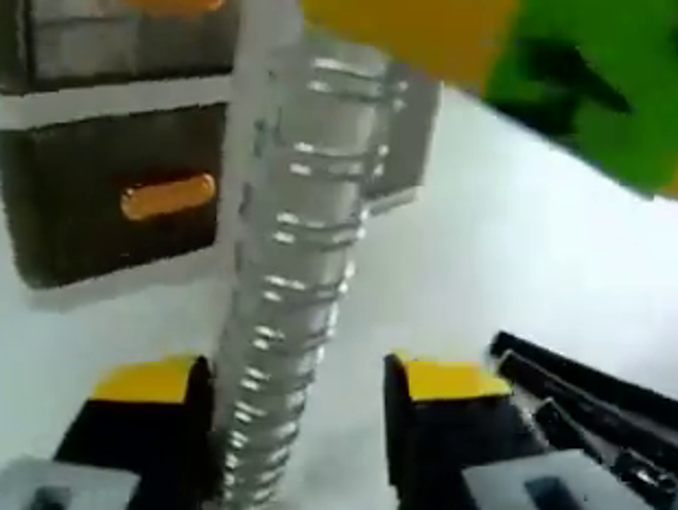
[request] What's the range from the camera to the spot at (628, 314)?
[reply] I'd say 0.203 m.
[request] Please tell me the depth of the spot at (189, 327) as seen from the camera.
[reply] Around 0.157 m.
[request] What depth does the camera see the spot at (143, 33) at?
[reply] Approximately 0.123 m.
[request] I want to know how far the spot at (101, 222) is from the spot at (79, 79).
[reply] I get 0.052 m.
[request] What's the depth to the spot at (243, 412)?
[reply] 0.090 m from the camera.
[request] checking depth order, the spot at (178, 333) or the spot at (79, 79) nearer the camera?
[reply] The spot at (79, 79) sits closer.
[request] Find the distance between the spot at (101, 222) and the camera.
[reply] The camera is 0.146 m from the spot at (101, 222).
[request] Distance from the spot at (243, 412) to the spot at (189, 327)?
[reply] Around 0.075 m.
